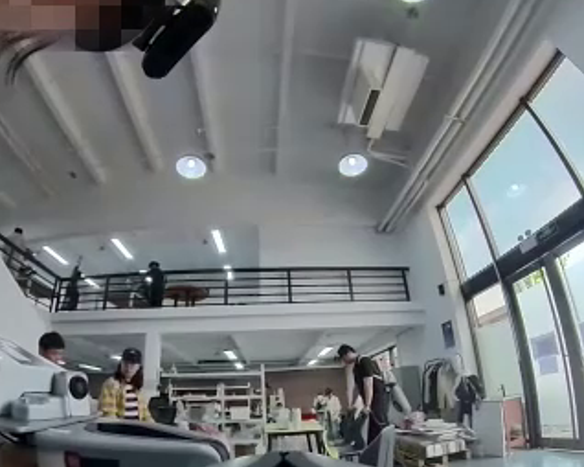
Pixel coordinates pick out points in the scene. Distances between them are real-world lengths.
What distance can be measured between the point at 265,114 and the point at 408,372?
18.331 feet

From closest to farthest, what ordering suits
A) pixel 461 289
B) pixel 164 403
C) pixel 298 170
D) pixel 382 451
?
1. pixel 382 451
2. pixel 164 403
3. pixel 461 289
4. pixel 298 170

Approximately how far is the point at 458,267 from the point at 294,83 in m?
4.183

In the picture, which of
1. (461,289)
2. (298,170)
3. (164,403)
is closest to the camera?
(164,403)

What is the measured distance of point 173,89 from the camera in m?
4.726

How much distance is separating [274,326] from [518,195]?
4353 mm

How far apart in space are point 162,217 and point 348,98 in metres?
4.417

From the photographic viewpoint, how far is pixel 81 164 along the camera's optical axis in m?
5.543

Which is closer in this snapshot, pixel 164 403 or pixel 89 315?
pixel 164 403

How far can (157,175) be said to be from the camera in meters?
6.343

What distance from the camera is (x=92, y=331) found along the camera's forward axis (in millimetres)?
4336

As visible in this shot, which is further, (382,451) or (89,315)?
(89,315)

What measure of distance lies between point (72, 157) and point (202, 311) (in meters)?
4.533

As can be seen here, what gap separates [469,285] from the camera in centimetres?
421.3

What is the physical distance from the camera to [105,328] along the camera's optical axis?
4.399 meters

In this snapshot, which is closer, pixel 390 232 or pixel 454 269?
pixel 454 269

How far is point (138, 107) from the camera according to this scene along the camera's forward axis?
4745mm

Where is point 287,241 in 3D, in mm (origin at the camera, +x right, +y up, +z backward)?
(-100, -170, -6150)

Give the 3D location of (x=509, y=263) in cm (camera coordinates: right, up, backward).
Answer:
(308.8, -24.5, -340.3)

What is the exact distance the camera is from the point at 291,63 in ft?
14.327

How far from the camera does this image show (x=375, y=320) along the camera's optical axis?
489.2 centimetres

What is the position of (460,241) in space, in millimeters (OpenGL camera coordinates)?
(3015, -11, -4668)

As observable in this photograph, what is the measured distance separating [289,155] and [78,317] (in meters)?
5.298
